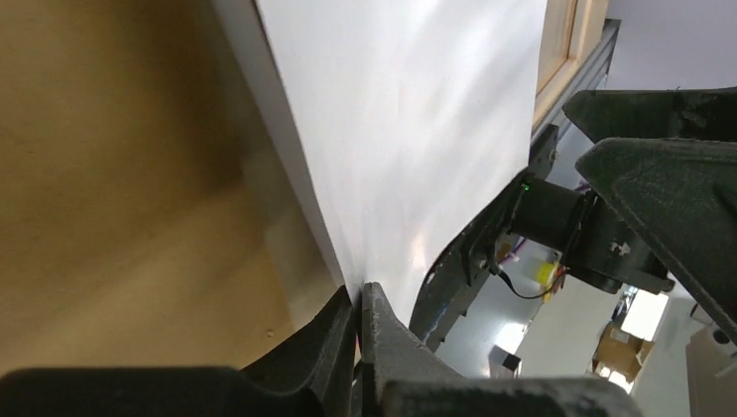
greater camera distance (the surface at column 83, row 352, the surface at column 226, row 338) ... the surface at column 226, row 338
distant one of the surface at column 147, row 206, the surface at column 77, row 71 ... the surface at column 147, row 206
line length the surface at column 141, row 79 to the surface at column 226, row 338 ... 11.3cm
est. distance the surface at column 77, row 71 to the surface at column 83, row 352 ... 8.7cm
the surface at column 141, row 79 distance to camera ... 12.3cm
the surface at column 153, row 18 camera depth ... 11.9cm
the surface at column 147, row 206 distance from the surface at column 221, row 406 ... 12.0cm
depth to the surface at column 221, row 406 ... 3.4cm
